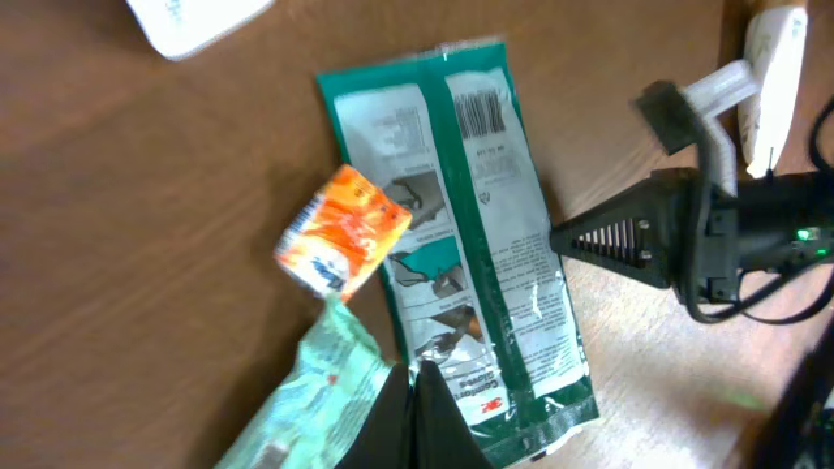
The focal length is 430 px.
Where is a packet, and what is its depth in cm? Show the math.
Location: (345, 229)
Edges: (303, 283), (378, 189)
Span in pixels = √((378 - 303)² + (283 - 189)²) = 120 px
Real span ≈ 7.2 cm
Depth = focal length × real span / span in pixels = 430 × 7.2 / 120 = 25.8 cm
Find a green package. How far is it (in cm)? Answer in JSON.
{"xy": [424, 111], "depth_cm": 29.8}
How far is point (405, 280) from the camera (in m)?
0.288
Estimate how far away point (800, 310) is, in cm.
48.7
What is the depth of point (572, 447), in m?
0.347
